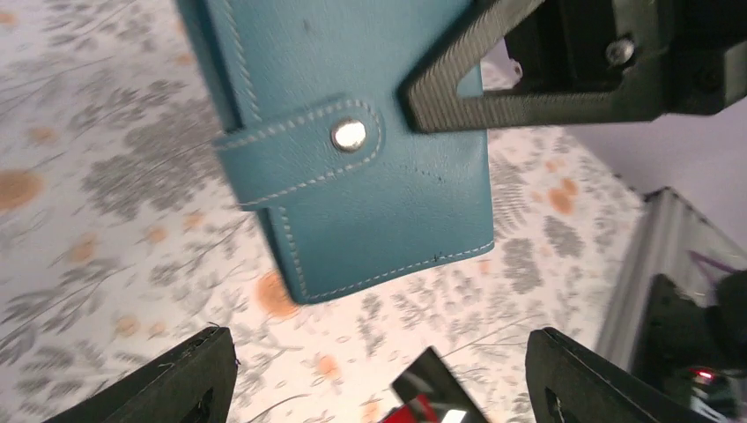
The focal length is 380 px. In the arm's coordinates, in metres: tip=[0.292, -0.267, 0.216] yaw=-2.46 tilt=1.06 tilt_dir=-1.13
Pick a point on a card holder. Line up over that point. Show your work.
Card holder: pixel (364, 189)
Where the gripper would land: (266, 416)
Gap right in the picture ≈ -0.007 m (as if seen from straight overhead; perspective puts the point's pixel right of the landing spot)
Gap up in the picture ≈ 0.045 m
Picture right, in the arm's axes = (cos(yaw), sin(yaw)) = (cos(-2.46), sin(-2.46)) = (-0.777, -0.630)
Picture up, in the arm's axes = (-sin(yaw), cos(yaw)) = (0.630, -0.777)
Move = gap right * picture right + gap up * picture up = -0.007 * (-0.777, -0.630) + 0.045 * (0.630, -0.777) = (0.034, -0.031) m
Goal = tip + move = (0.292, -0.267) + (0.034, -0.031) = (0.326, -0.298) m
Length of the move = sqrt(0.034^2 + (-0.031)^2) = 0.046 m
Lined up before moving (within 0.02 m)? 0.046 >= 0.02, so no
